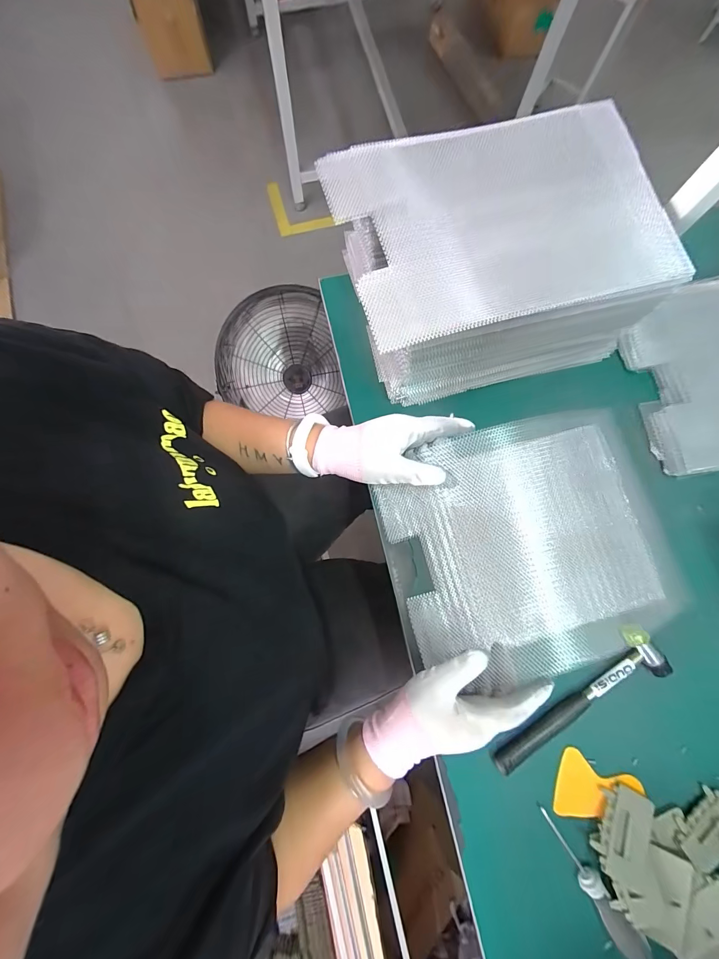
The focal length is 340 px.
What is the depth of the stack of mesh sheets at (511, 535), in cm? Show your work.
Endpoints: (394, 588), (656, 514)
Actual span ≈ 36.4 cm
Apparent span = √((656 − 394)² + (588 − 514)²) = 272 px
Depth = focal length × actual span / apparent span = 340 × 36.4 / 272 = 45.5 cm
